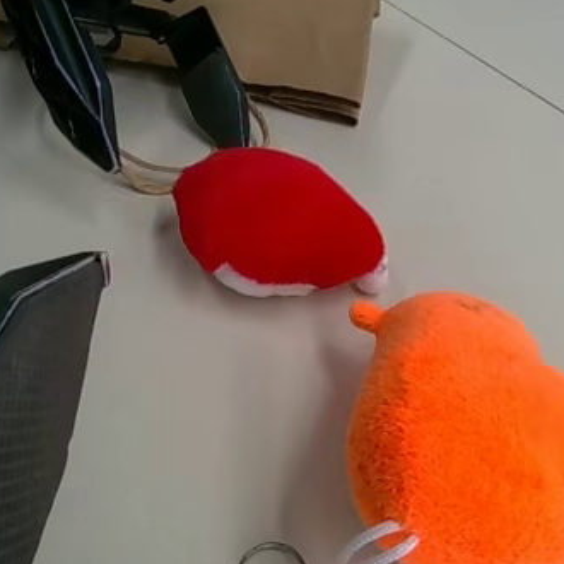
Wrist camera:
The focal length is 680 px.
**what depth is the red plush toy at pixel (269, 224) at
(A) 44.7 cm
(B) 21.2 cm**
B

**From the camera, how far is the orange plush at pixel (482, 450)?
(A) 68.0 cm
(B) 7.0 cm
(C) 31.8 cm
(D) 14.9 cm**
D

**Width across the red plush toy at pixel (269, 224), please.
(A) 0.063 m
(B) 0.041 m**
A

